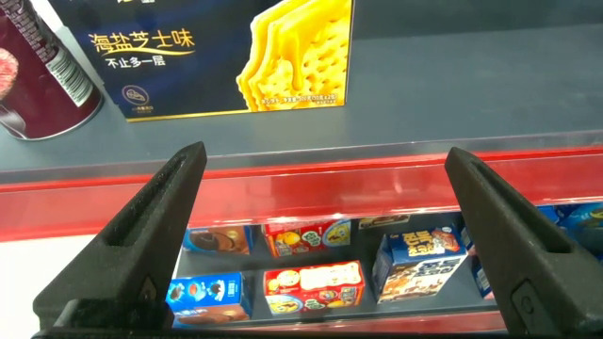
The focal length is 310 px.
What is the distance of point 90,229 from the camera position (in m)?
0.210

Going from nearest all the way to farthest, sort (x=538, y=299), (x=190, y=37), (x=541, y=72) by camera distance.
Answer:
(x=538, y=299) < (x=190, y=37) < (x=541, y=72)

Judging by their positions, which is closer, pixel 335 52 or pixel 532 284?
pixel 532 284

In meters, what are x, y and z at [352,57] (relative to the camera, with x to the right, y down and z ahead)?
(0.045, -0.099, 0.264)

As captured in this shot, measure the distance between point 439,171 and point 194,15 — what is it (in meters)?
0.176

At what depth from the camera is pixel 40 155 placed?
20.8 cm

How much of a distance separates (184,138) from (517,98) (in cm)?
24.3

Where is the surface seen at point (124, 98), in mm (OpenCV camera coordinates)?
(-121, -51, 211)

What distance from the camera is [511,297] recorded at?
0.086 meters

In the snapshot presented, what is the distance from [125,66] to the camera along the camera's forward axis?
19.3cm

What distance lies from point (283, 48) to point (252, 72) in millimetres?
26

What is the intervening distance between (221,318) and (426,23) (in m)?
0.484

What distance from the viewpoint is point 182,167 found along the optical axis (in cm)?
10.6

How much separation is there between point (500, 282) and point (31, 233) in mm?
273

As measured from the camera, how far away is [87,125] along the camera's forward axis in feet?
0.740

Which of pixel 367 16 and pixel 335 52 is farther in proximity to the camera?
pixel 367 16

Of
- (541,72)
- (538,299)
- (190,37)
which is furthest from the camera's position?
(541,72)

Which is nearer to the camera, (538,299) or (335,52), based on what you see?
(538,299)

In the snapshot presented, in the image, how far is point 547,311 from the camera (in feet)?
0.239

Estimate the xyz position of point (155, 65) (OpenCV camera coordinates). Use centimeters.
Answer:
(-9.1, -6.8, 19.4)

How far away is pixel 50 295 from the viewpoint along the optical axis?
0.214ft

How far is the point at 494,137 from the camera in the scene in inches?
8.00

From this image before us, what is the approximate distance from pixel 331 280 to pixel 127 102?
37.1 centimetres
